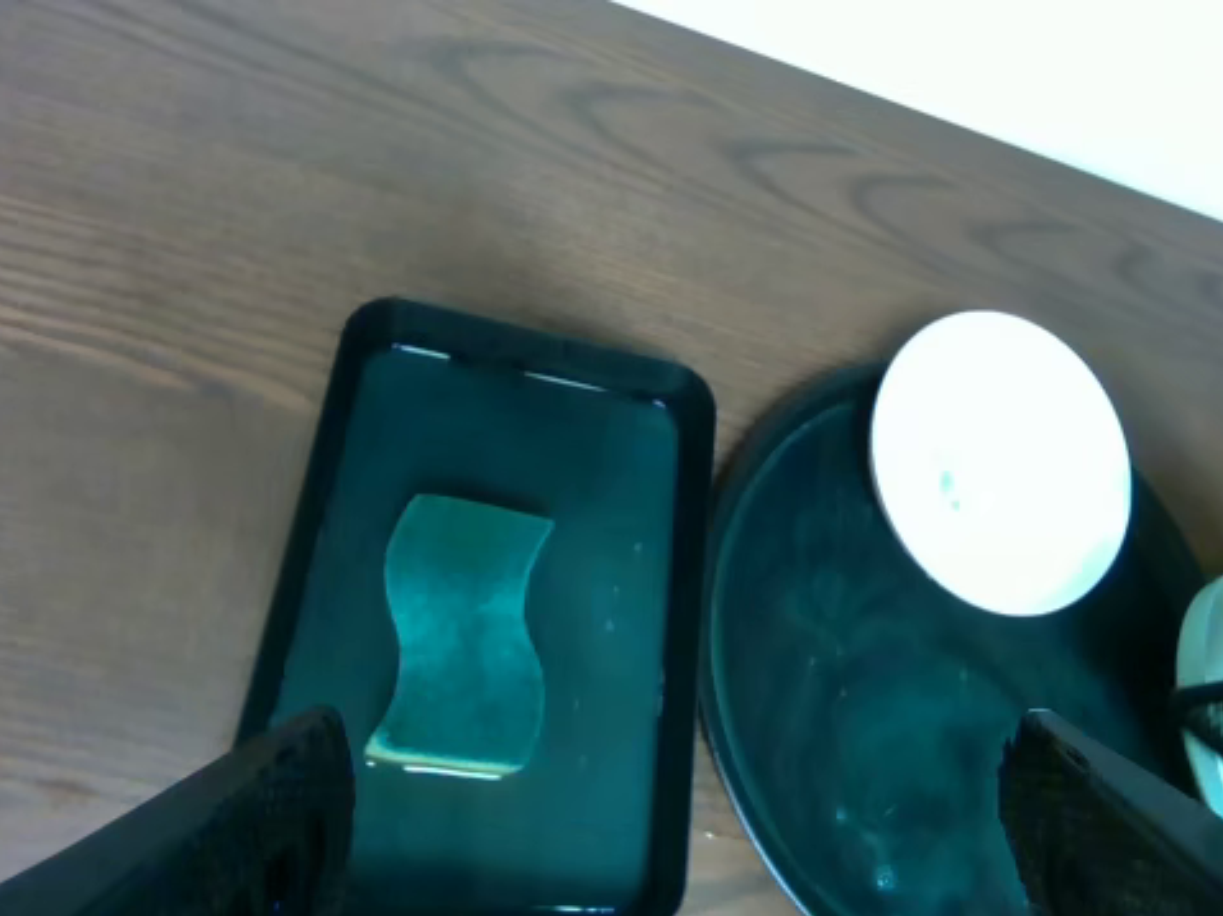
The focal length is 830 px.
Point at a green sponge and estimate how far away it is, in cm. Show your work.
Pixel: (459, 727)
Edge pixels: (449, 774), (478, 504)
Size in pixels = √((478 - 449)² + (774 - 504)²) = 272 px
True size ≈ 11.7 cm
Distance from the camera = focal length · true size / size in pixels = 830 · 11.7 / 272 = 35.7 cm
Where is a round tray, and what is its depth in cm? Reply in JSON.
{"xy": [873, 681], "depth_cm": 45.0}
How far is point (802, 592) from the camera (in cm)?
45.6
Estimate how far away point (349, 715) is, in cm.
36.1
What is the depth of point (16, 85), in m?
0.417
